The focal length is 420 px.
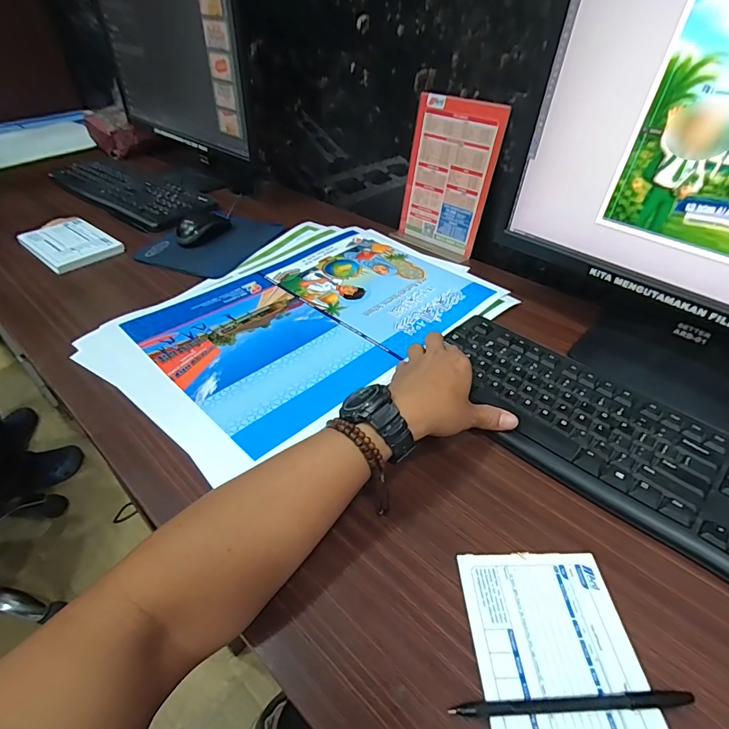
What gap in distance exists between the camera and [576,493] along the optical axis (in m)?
0.374

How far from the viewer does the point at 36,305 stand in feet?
2.111

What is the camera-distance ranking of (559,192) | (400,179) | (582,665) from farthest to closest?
(400,179) → (559,192) → (582,665)

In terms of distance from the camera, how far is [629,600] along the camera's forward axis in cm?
30.4

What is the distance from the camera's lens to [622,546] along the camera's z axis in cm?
33.3

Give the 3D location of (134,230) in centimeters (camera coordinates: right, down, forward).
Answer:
(-41.3, -23.8, 75.3)

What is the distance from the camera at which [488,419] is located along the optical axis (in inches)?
15.97

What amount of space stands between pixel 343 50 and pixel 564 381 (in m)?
0.663

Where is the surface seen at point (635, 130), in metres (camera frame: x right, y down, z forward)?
(0.267, -0.229, 0.440)

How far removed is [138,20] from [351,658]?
1.163 metres

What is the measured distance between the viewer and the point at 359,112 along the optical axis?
0.783 metres

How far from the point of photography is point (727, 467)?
0.379m

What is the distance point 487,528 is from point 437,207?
1.821ft

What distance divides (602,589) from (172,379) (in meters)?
0.454

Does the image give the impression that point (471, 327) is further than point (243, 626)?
Yes

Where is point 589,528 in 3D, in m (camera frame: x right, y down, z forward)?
(0.185, 0.136, 0.345)

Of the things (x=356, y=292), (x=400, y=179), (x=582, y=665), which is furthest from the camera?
(x=400, y=179)

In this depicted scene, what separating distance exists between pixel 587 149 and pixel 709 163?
11.2 cm

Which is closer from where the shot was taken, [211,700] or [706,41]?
[706,41]

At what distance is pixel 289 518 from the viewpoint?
0.279 m

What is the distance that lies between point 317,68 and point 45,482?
127.1cm

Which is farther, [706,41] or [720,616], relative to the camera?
[706,41]

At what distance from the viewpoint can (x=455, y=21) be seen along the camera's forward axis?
0.604m
